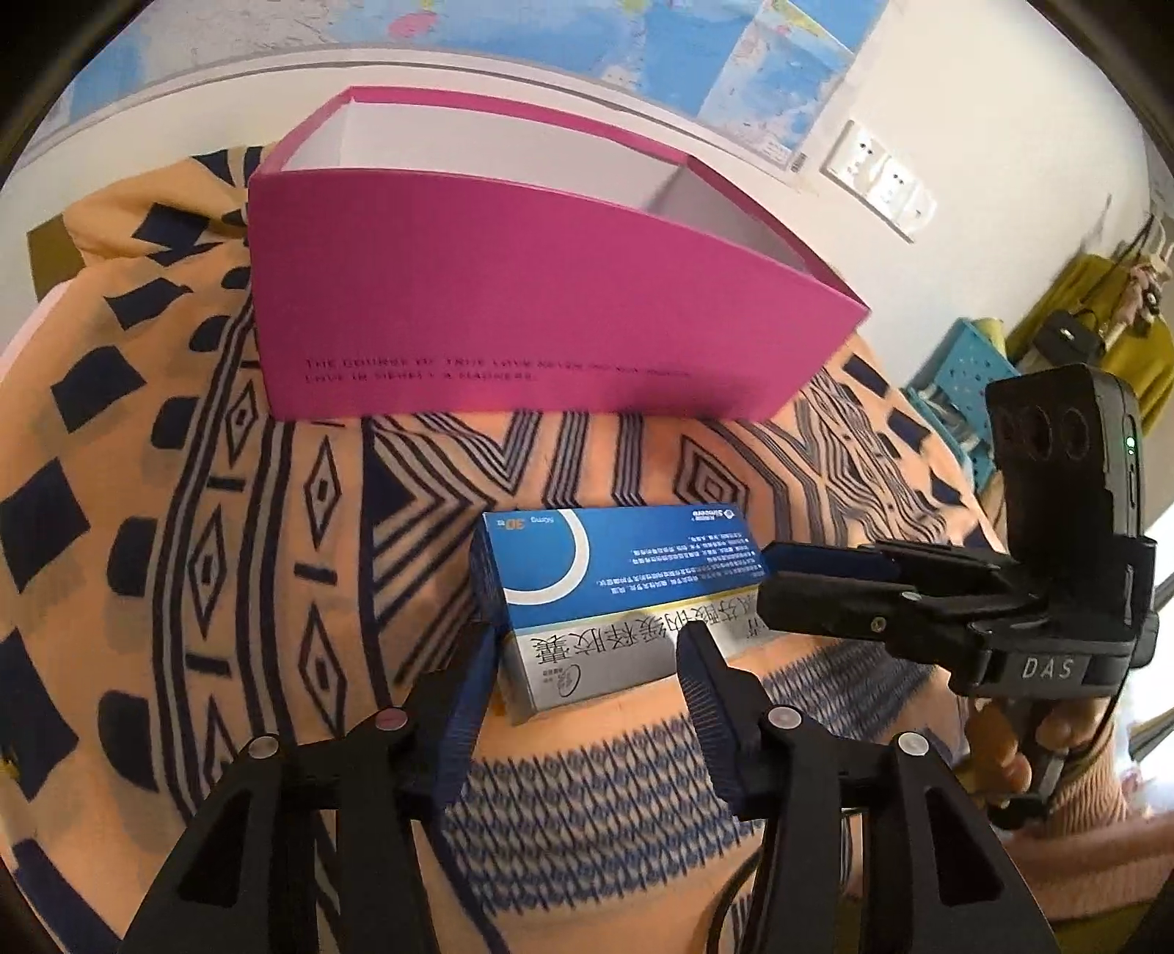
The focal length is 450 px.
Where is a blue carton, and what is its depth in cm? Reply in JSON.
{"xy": [588, 597], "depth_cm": 12.4}
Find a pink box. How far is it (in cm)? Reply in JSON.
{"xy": [450, 249], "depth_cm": 11.8}
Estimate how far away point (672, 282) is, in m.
0.16
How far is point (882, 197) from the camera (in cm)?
38.6
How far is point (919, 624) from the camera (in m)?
0.11
